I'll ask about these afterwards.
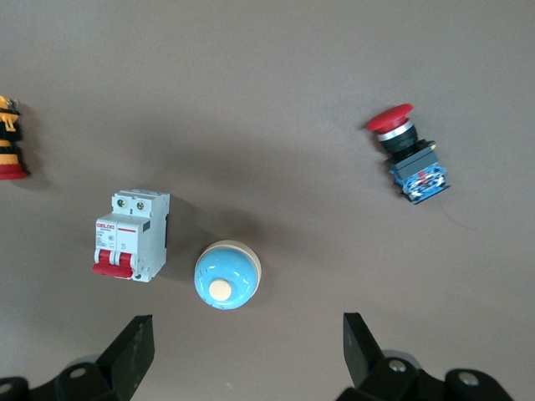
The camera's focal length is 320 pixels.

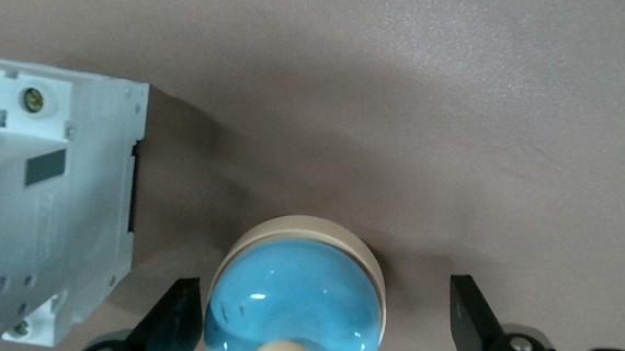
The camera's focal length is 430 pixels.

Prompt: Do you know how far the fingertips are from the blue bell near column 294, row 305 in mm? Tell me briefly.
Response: About 40 millimetres.

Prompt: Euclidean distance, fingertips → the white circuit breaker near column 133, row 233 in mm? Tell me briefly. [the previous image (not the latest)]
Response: Looks like 137 millimetres.

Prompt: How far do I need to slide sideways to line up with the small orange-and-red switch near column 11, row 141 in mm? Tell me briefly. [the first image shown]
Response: 232 millimetres left to line up with the small orange-and-red switch near column 11, row 141.

